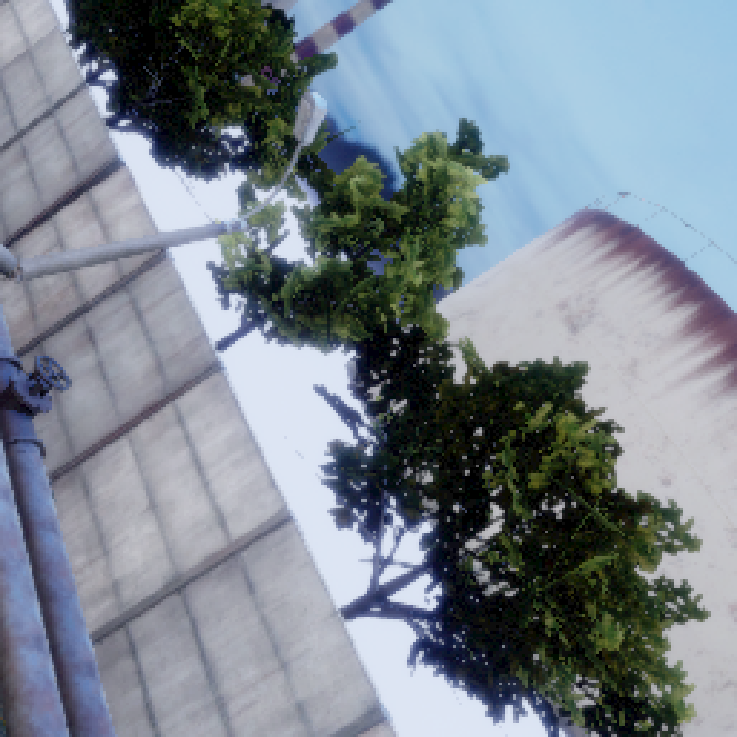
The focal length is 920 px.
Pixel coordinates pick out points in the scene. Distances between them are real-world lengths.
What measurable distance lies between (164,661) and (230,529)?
1.94 meters

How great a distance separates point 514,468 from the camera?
15945mm

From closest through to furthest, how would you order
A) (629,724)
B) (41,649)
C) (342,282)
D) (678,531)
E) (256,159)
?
1. (41,649)
2. (629,724)
3. (678,531)
4. (342,282)
5. (256,159)

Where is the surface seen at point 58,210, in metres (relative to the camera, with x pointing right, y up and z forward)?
(-6.21, 3.17, 17.62)

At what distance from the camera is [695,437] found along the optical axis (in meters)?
77.7

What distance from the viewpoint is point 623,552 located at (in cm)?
1593

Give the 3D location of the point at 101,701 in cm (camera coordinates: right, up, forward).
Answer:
(-302, -371, 1018)

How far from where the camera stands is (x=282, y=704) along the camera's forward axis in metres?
11.4

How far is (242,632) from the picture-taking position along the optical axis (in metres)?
12.0

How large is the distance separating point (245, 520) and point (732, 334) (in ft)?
241

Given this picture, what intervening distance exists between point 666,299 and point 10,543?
7835 cm

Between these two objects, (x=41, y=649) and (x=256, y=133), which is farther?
(x=256, y=133)

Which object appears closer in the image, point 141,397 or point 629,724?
point 141,397

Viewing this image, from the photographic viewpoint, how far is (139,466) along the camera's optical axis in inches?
547

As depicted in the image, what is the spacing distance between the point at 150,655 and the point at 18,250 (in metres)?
9.02

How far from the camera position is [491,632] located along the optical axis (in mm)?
16418

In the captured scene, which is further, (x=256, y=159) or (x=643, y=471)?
(x=643, y=471)

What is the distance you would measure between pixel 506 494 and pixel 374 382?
146 inches

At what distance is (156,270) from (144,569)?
5438 mm

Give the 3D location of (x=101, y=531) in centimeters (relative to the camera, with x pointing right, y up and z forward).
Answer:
(-405, -244, 1356)

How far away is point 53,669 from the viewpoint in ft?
31.6

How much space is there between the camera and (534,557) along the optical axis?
49.0 ft

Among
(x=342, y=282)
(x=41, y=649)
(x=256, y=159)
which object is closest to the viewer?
(x=41, y=649)
